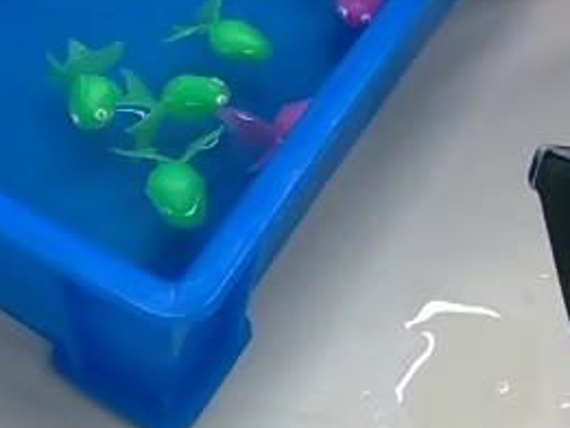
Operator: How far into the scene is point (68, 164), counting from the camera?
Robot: Estimated at 11.0 in.
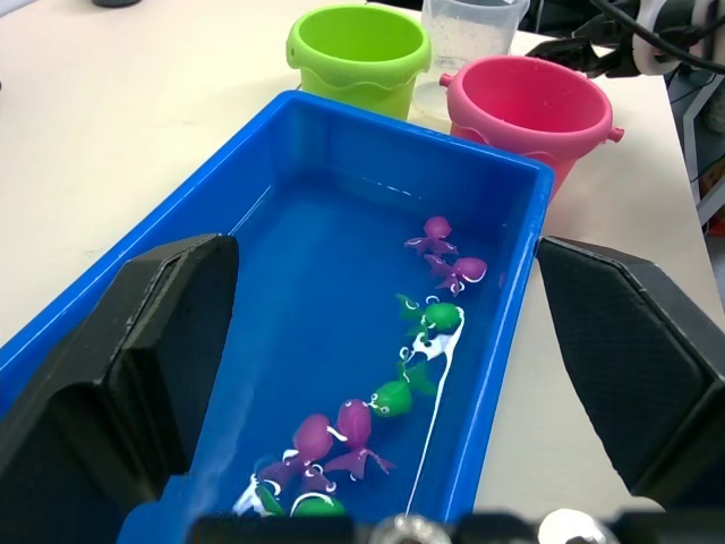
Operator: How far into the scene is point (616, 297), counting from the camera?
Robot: Estimated at 2.8 in.
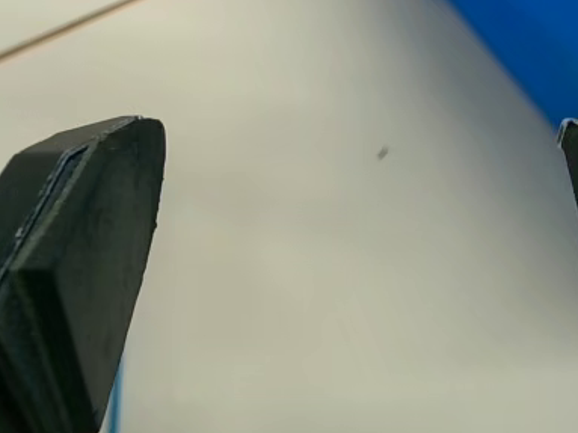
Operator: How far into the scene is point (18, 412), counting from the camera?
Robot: Estimated at 2.6 in.
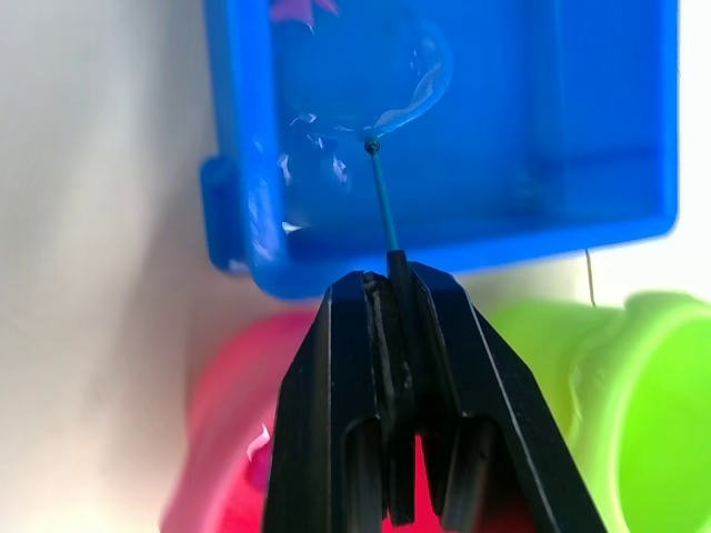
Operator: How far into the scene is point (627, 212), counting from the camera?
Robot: Estimated at 8.2 in.
